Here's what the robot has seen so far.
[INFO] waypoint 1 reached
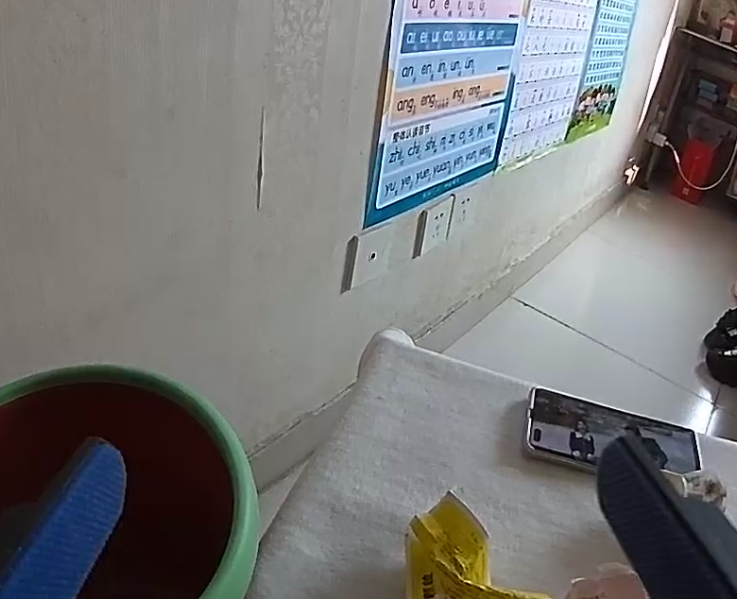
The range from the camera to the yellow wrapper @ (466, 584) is 11.0 inches.
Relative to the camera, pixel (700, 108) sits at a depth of 87.3 inches.
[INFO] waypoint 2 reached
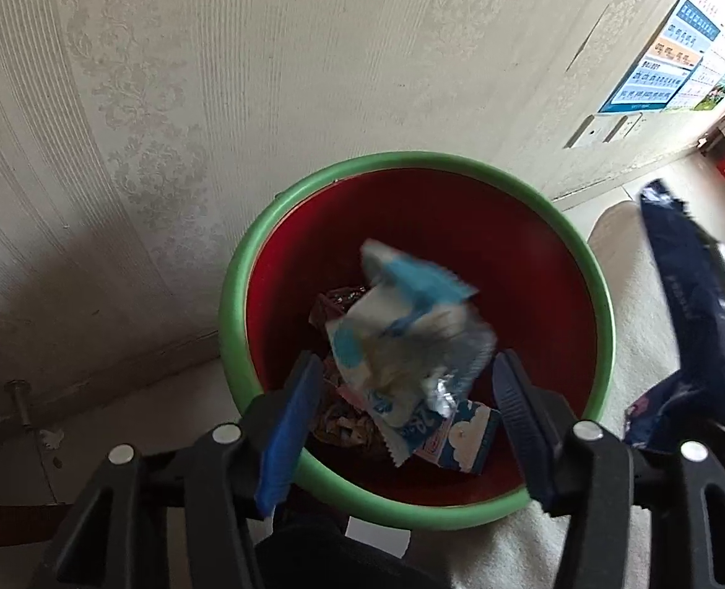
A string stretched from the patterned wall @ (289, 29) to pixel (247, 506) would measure 10.2 inches.
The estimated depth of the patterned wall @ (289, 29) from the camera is 8.1 inches.
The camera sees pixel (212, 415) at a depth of 23.6 inches.
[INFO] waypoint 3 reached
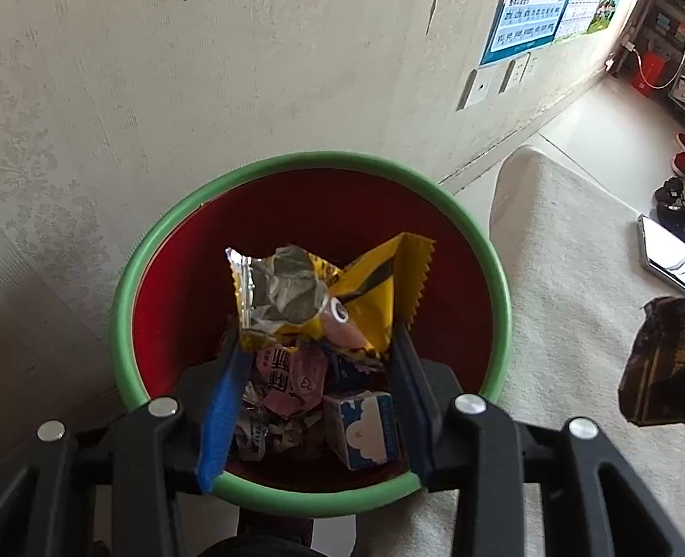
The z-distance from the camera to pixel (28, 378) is 14.0 inches.
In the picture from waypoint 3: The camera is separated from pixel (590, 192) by 14.0 inches.
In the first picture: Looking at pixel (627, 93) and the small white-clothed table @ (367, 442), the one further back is pixel (627, 93).
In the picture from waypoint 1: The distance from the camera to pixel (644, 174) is 89.7 inches.
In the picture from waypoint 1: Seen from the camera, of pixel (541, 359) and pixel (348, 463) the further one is pixel (541, 359).
